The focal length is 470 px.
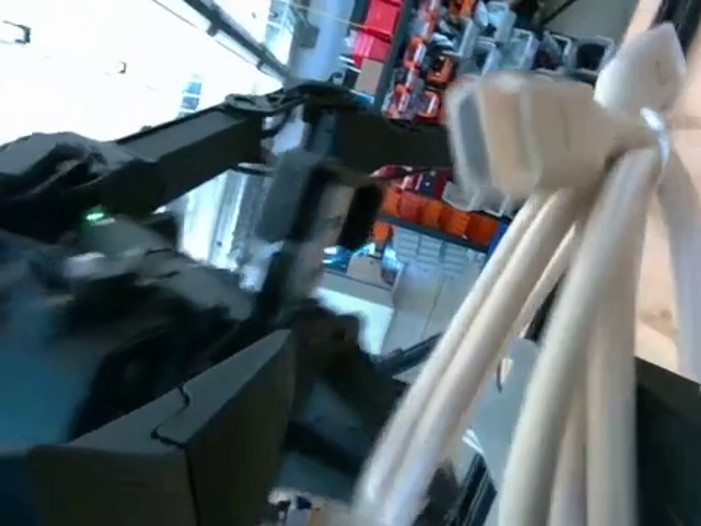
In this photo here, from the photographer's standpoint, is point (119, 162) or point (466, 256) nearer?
point (119, 162)

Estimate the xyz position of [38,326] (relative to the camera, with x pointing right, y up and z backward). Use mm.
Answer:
(-90, -18, -140)

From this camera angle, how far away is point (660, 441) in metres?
0.067

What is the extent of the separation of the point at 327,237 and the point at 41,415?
105 millimetres

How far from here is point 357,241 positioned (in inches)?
7.94

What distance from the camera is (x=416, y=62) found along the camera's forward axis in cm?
207.8

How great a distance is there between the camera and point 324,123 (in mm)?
398

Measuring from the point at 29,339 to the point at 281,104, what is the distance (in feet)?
1.035

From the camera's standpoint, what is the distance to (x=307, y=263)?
17.5 cm

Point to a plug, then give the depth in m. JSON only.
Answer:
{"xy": [519, 119], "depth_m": 0.079}

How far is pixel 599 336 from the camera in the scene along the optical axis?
0.235 feet

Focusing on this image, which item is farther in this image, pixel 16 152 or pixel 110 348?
pixel 16 152

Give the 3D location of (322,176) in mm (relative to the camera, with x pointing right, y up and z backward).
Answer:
(-10, 30, -166)

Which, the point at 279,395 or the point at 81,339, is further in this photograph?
the point at 81,339

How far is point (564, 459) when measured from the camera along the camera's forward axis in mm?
69

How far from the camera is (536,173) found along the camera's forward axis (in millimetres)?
79

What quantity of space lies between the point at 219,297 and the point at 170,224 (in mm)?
111

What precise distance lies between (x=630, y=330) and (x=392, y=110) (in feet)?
7.343
